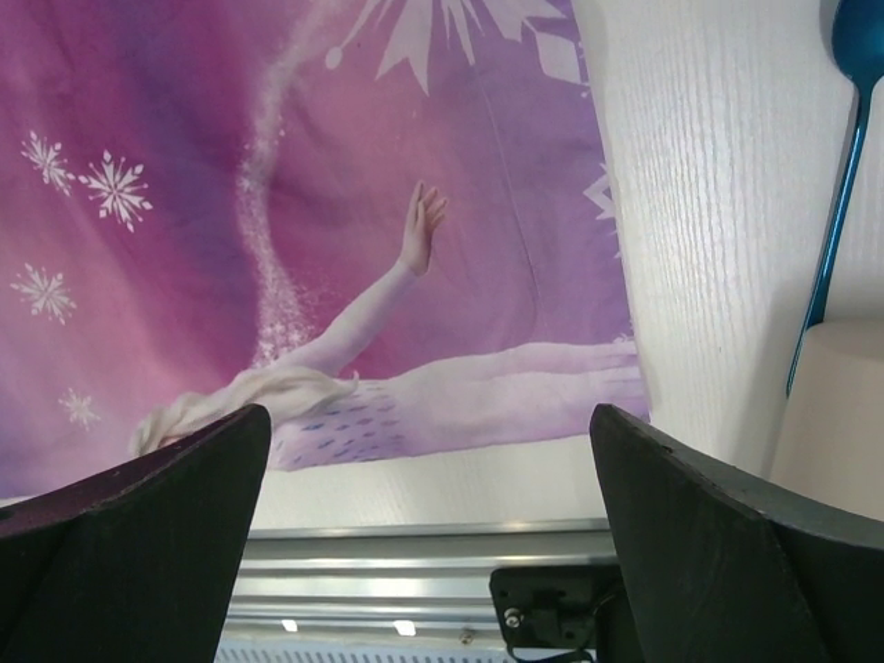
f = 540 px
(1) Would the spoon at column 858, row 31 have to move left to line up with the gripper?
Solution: yes
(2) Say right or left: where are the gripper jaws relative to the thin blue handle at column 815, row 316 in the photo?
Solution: left
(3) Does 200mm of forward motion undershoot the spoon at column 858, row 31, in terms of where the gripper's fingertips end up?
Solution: no
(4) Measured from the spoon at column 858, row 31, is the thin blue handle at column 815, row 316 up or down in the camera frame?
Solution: down
